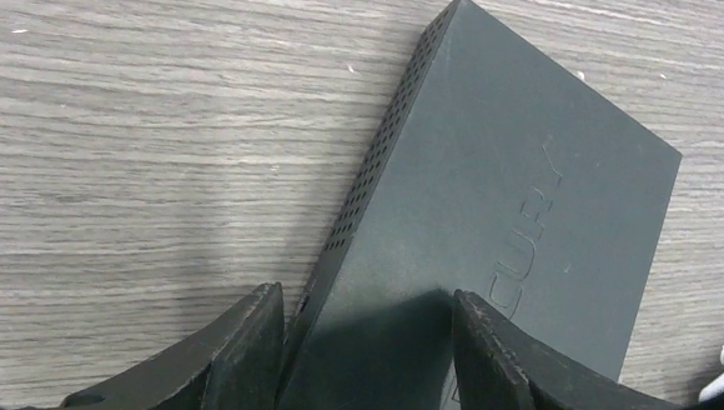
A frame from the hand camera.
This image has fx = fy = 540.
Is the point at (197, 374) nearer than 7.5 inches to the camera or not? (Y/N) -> Y.
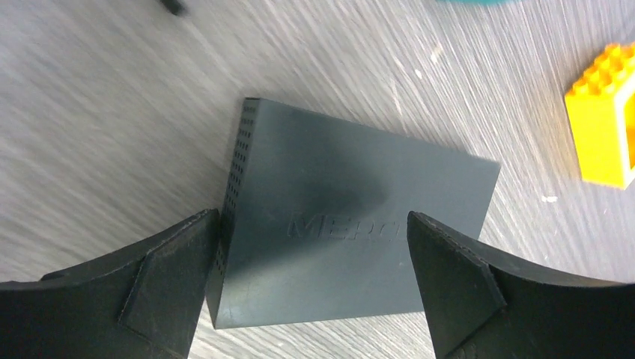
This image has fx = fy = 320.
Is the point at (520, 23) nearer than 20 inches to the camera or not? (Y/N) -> Y.
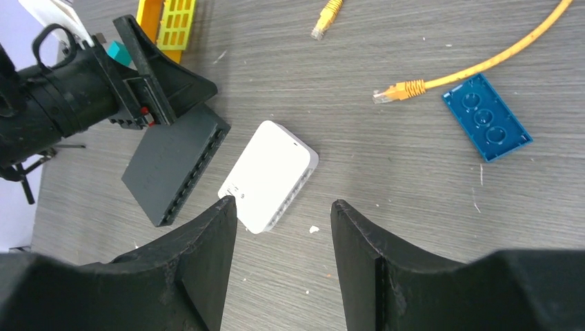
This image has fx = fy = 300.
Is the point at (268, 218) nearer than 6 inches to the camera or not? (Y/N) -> N.
